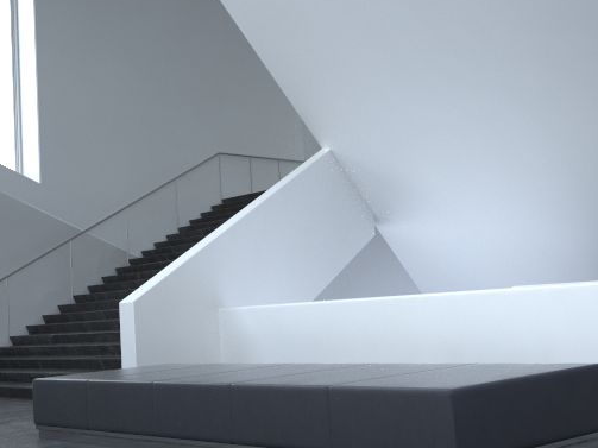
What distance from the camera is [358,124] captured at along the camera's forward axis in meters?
17.0

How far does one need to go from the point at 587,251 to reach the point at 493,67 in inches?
162

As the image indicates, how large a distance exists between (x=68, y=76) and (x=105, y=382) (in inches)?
525

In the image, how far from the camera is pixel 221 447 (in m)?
8.03

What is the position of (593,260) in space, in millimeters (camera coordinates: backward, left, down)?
(-15846, -4507, 575)

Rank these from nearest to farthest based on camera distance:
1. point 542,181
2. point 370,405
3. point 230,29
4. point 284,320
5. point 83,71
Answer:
point 370,405 < point 284,320 < point 542,181 < point 83,71 < point 230,29

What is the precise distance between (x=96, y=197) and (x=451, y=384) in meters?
16.5

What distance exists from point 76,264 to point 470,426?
53.3 feet

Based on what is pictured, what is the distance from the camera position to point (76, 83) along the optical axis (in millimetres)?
21877

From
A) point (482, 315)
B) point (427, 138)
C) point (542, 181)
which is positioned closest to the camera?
point (482, 315)

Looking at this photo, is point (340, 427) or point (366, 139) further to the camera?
point (366, 139)

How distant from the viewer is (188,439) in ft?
27.6

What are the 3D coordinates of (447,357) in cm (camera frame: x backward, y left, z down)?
(-1142, -161, 144)

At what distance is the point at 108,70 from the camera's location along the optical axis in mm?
22611

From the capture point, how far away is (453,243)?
18.7 metres

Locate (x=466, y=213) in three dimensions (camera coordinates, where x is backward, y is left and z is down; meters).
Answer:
(-17.28, -2.77, -0.17)

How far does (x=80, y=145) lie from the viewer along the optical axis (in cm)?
2182

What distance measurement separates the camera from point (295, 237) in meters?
17.2

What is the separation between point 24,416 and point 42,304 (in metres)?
7.87

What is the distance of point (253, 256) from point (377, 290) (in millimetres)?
9916

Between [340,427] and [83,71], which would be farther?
[83,71]

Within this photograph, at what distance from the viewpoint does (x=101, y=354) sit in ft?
54.1

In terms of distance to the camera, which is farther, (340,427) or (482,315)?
(482,315)
